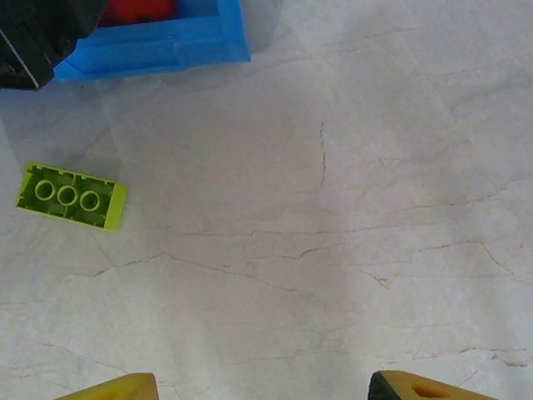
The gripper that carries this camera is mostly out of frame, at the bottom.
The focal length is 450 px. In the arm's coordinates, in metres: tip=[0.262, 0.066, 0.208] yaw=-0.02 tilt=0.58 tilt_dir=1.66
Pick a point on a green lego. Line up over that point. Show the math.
Green lego: pixel (54, 191)
Going straight down, the gripper lands at: (286, 318)
Gap right in the image ≈ -0.148 m
Gap up in the image ≈ 0.083 m
Image right, in the arm's axes = (cos(yaw), sin(yaw)) = (cos(-0.02), sin(-0.02)) = (1.000, -0.020)
Image up, in the arm's axes = (-sin(yaw), cos(yaw)) = (0.020, 1.000)
Move = gap right · image right + gap up · image up = -0.148 · (1.000, -0.020) + 0.083 · (0.020, 1.000) = (-0.146, 0.086) m
New position = tip + move = (0.262, 0.066) + (-0.146, 0.086) = (0.116, 0.152) m
Distance to move = √((-0.146)² + 0.086²) = 0.169 m
Already lined up (within 0.02 m)? 0.169 ≥ 0.02, so no
